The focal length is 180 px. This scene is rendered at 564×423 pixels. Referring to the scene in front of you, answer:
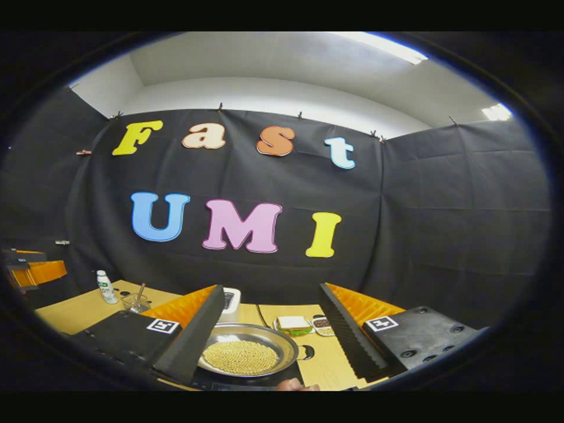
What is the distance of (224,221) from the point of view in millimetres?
749

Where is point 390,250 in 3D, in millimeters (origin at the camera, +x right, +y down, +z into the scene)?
(609, 226, 815)

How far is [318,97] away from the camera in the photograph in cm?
88.5

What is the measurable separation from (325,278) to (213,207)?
668 millimetres

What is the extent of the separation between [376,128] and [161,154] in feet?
4.31

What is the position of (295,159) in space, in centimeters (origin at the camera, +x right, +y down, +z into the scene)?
(6.9, -28.4, 82.1)

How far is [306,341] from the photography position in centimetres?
43.5

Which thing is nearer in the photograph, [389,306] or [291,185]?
[389,306]

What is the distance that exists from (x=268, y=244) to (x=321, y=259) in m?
0.27

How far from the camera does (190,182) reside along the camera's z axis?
73.2cm

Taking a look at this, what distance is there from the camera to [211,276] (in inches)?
28.61

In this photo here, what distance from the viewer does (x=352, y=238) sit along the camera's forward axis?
0.86m

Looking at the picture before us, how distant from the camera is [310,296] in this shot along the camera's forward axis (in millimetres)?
809

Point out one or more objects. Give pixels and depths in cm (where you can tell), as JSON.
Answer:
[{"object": "handle", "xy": [309, 352], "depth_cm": 35.7}, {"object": "wire basket", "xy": [135, 302]}, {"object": "worktop", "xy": [70, 314]}, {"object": "induction cooktop", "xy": [246, 385]}, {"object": "sandwich", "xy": [294, 324], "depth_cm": 48.9}, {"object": "pot", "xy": [246, 352]}]

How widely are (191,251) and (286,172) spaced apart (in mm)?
600

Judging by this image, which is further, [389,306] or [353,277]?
[353,277]

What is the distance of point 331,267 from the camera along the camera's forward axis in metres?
0.83
